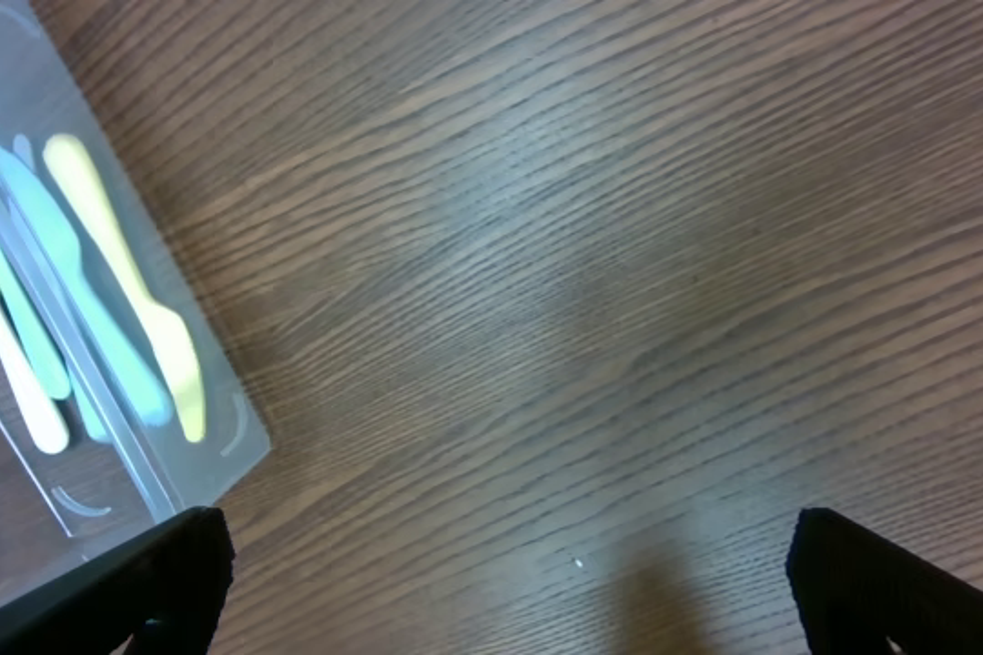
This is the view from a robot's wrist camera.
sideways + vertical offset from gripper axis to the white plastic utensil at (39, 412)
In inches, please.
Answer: Shift 10.7 inches to the left and 4.6 inches down.
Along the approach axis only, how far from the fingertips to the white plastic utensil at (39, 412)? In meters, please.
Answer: 0.216 meters in the pointing direction.
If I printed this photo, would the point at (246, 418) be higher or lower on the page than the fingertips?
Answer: The point at (246, 418) is higher in the photo.
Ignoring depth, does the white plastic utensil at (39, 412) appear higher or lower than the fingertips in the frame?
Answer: The white plastic utensil at (39, 412) is higher in the frame.
